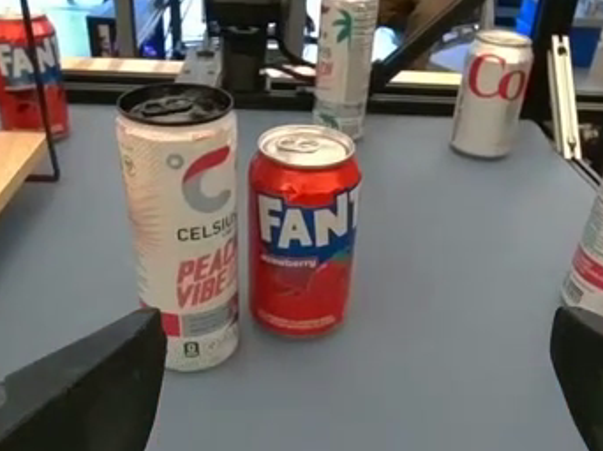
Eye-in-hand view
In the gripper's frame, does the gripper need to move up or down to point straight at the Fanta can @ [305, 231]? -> down
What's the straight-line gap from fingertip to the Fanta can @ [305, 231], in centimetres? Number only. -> 22.5
